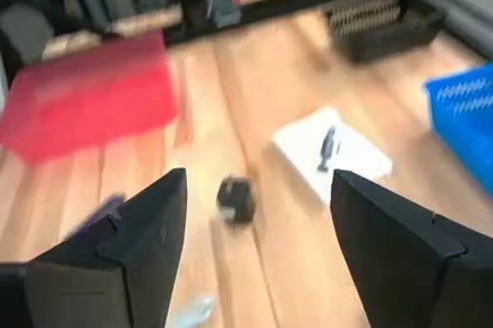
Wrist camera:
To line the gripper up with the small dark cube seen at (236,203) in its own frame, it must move 5.7 in down.
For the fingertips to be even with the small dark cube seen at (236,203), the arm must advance 8.7 in.
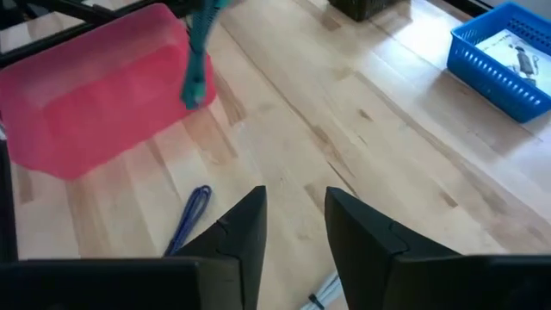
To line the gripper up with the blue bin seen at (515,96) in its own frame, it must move 0.1 in up.
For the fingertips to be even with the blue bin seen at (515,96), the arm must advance 9.5 in.
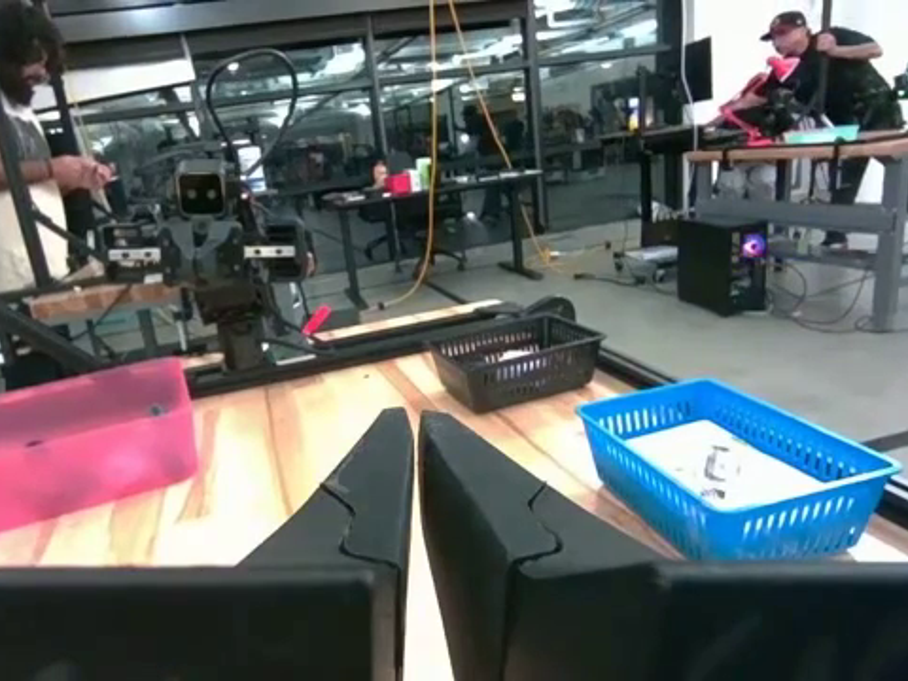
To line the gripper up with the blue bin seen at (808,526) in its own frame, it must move 6.1 in down.
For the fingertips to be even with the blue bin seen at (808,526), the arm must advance 7.0 in.
